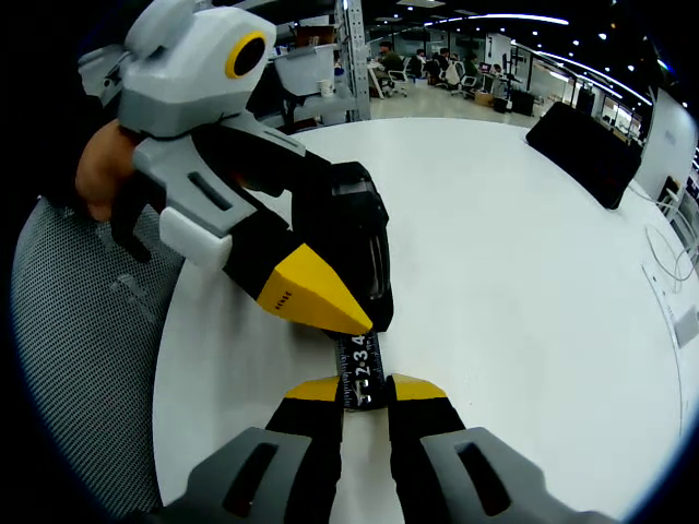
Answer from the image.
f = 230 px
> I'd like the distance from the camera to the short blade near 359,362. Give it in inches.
About 4.6 inches.
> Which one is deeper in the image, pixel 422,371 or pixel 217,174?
Pixel 422,371.
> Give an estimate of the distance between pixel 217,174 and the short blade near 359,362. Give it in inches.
About 4.7 inches.
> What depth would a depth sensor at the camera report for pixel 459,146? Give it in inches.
About 11.7 inches.
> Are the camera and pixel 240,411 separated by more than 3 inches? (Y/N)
Y.
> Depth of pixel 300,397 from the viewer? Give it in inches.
About 3.2 inches.
